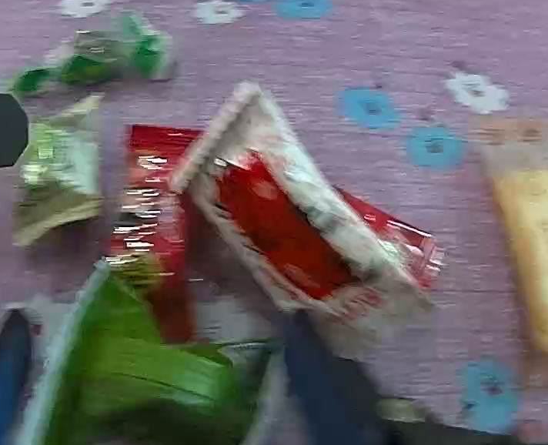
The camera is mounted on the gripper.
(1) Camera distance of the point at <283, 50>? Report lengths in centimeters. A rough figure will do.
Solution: 19 centimeters or so.
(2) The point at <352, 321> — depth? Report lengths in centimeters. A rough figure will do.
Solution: 11 centimeters.
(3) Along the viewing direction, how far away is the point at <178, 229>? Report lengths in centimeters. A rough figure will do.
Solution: Roughly 13 centimeters from the viewpoint.
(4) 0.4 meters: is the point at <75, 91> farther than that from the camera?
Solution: No.
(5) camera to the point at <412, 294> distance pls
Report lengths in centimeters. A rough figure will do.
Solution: About 11 centimeters.
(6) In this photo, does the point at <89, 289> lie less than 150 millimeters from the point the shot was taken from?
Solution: Yes.
